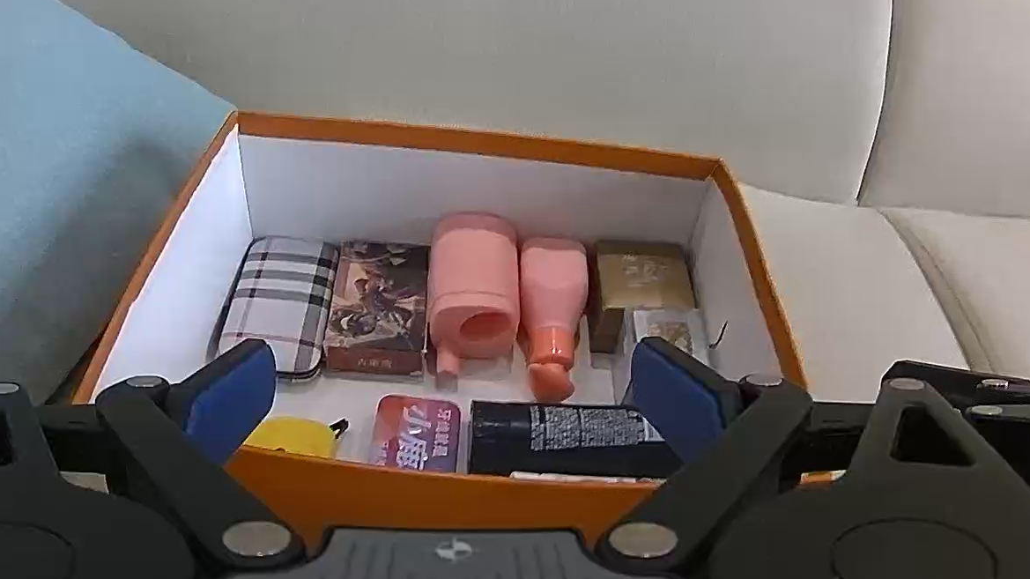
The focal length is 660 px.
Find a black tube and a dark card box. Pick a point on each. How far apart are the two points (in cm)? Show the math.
Black tube: at (568, 436), depth ≈ 30.0 cm
Dark card box: at (380, 308), depth ≈ 37.1 cm
Offset across the image ≈ 11.1 cm
Depth offset = 37.1 - 30.0 = 7.1 cm
Total distance = √(offset across the image² + depth offset²) = √(11.1² + 7.1²) = 13.2 cm
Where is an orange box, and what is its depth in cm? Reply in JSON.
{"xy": [475, 138], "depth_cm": 38.1}
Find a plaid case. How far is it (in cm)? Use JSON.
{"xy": [277, 302], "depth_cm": 36.8}
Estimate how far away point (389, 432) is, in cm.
31.7
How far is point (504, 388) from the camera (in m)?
0.365
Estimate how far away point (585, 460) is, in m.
0.292
